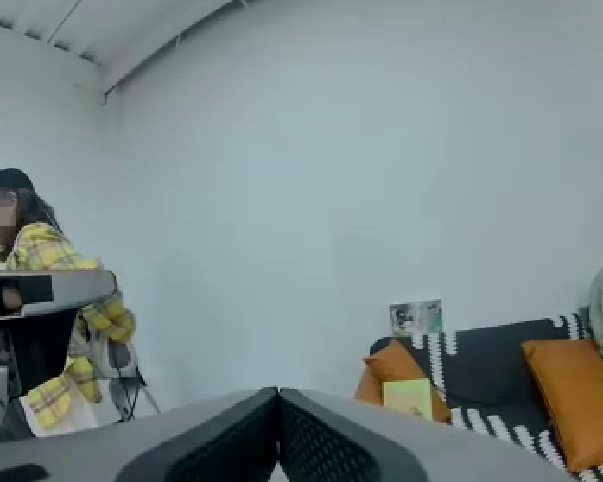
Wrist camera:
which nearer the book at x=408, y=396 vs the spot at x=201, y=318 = book at x=408, y=396
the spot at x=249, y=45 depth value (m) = 1.35
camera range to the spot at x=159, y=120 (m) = 1.55
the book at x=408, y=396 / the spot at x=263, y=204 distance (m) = 1.02
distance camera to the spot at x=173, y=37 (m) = 1.42
